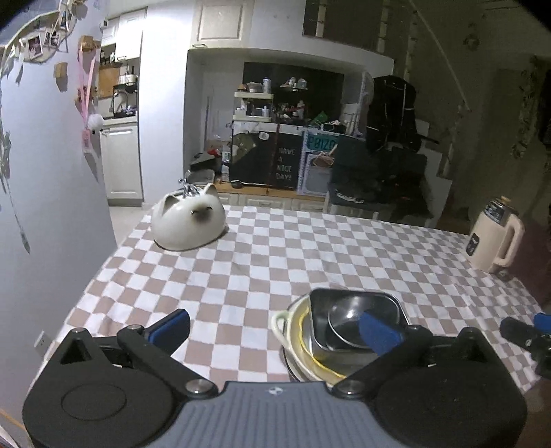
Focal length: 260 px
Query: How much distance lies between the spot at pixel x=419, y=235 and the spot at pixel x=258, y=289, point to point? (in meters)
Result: 0.573 meters
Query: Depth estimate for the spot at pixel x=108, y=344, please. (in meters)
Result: 0.082 meters
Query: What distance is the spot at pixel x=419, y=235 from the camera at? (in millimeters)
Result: 733 millimeters
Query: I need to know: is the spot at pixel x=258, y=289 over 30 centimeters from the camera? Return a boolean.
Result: true
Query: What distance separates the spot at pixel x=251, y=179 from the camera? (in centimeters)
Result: 226.6 centimeters
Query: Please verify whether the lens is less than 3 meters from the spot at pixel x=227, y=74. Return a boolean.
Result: true
